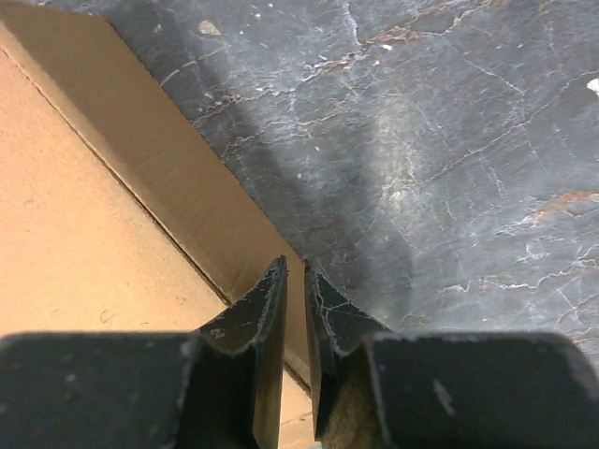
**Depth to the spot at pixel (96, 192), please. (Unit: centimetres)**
12.4 cm

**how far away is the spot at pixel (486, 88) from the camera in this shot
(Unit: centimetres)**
15.2 cm

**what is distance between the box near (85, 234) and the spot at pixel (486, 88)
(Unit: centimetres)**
16.9 cm

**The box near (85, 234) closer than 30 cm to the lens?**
yes

